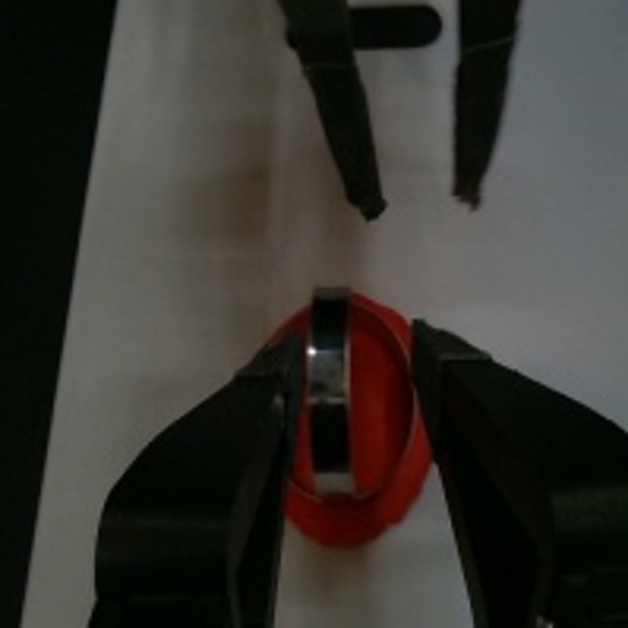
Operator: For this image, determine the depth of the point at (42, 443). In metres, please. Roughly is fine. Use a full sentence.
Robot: Relative to the camera, the point at (42, 443) sits at a depth of 0.22 metres.
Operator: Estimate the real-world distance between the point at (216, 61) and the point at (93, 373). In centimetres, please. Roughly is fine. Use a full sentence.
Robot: A straight line from the point at (216, 61) to the point at (93, 373) would be 14 centimetres long.
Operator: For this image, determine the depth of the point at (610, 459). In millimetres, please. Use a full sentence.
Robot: The z-distance from the camera to the point at (610, 459) is 74 millimetres.
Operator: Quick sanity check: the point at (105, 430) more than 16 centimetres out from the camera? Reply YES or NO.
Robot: YES
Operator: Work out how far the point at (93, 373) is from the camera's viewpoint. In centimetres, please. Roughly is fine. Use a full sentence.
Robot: The z-distance from the camera to the point at (93, 373) is 22 centimetres.
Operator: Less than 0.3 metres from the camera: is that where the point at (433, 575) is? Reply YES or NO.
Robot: YES
